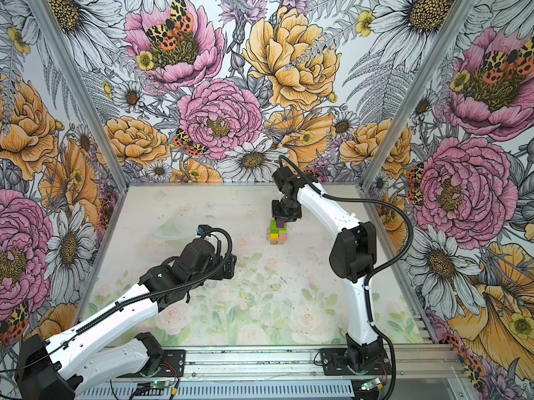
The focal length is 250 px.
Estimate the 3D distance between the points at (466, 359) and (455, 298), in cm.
16.9
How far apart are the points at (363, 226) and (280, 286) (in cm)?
42.9
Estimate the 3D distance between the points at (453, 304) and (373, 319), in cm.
36.6
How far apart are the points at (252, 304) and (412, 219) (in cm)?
68.1
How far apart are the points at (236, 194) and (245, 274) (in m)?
0.41
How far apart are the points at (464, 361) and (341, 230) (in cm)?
61.2
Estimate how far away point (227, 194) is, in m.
1.21
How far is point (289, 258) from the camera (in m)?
0.99
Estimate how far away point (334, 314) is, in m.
0.85
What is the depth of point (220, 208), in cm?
114.3
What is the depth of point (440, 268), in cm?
83.2
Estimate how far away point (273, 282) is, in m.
0.92
